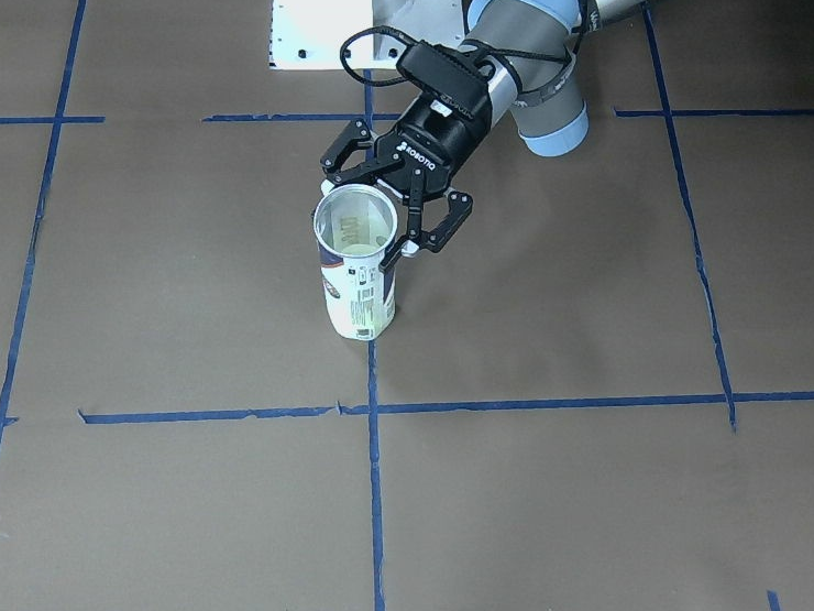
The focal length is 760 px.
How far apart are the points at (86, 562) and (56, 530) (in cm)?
4.8
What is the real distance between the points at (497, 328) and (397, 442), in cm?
17.8
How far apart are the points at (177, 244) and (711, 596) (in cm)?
70.5
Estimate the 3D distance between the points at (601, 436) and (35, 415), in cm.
61.4
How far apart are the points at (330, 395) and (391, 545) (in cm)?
17.4
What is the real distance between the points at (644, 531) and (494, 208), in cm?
41.6
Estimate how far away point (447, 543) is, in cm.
78.2
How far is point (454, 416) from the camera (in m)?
0.836
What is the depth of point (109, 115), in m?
0.976
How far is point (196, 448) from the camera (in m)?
0.810
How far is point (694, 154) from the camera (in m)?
1.003
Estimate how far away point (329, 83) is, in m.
1.013
